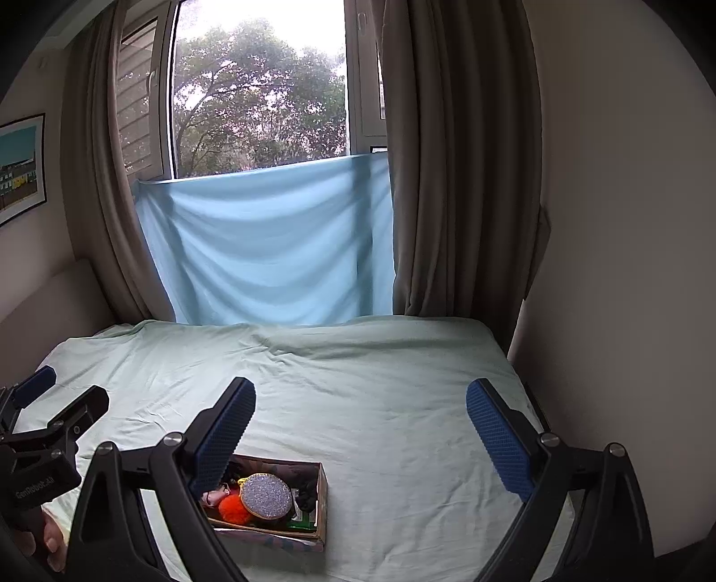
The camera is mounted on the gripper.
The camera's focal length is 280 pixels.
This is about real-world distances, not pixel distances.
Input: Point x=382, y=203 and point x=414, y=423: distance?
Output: ~81.2 cm.
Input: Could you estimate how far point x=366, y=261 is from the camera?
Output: ~116.8 cm.
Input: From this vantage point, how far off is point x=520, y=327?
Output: ~101.2 cm.
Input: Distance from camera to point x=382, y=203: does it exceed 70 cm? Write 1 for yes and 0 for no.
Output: 1
